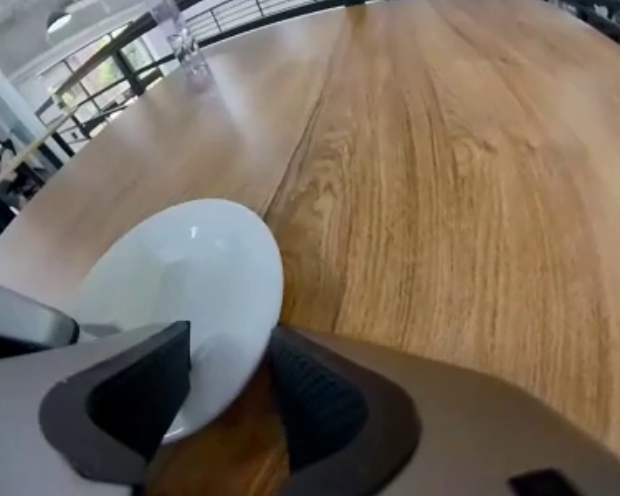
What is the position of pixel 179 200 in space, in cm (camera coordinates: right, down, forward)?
(-10.0, -3.5, 17.2)

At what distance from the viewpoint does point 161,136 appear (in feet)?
0.85

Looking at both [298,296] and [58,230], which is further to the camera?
[58,230]

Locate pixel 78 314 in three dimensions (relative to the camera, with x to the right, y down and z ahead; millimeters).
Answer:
(-136, 49, 111)

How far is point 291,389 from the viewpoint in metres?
0.10

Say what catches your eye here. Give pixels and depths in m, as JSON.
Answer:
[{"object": "plate", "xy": [186, 270], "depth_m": 0.130}]

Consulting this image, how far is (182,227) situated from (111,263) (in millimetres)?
54

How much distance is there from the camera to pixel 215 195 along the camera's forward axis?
16.7 centimetres

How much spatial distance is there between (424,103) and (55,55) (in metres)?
5.98

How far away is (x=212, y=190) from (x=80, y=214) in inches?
7.03

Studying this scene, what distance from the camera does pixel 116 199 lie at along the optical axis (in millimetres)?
196

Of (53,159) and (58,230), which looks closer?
(58,230)

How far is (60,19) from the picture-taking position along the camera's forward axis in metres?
1.65

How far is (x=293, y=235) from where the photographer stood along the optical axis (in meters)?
0.14

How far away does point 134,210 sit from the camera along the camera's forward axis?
0.585ft

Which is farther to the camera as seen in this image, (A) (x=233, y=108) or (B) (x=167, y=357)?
(A) (x=233, y=108)

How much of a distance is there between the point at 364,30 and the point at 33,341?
0.53 m

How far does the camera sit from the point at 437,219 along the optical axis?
126 mm
